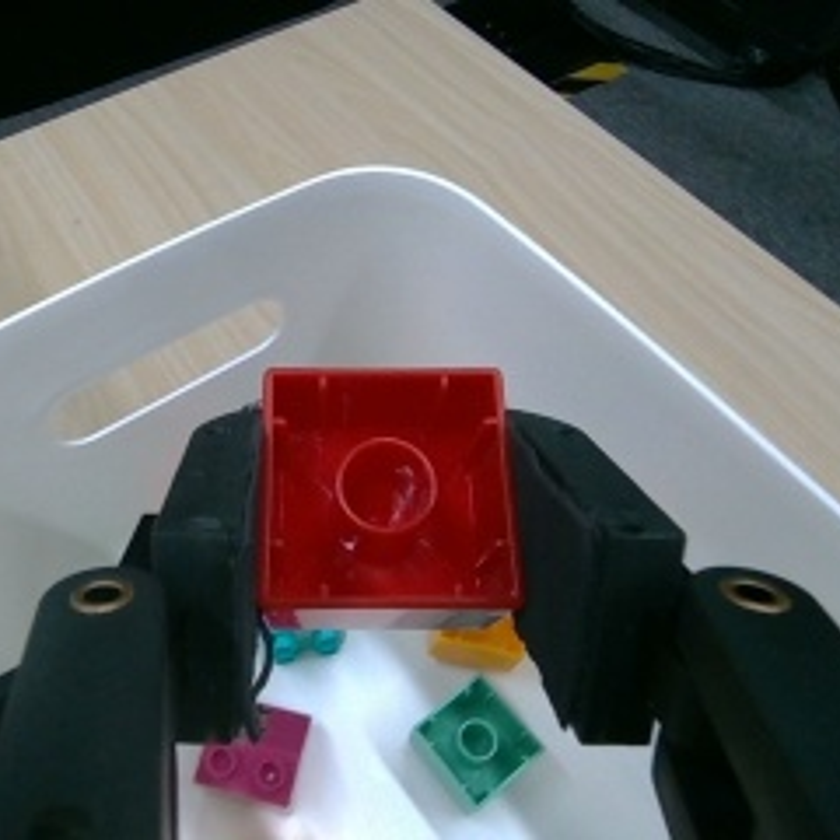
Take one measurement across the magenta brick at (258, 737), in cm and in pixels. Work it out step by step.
Real size ≈ 3.0 cm
Edges: (242, 795), (268, 704)
Size in pixels = sqrt((268 - 242)^2 + (795 - 704)^2) = 95 px
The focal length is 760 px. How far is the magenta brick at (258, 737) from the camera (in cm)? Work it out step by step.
Depth = focal length * real size / size in pixels = 760 * 3.0 / 95 = 24.0 cm
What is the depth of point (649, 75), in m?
1.49
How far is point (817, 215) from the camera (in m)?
1.29
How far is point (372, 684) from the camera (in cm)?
28.4
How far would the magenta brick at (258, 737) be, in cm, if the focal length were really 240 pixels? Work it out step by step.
Depth = focal length * real size / size in pixels = 240 * 3.0 / 95 = 7.6 cm
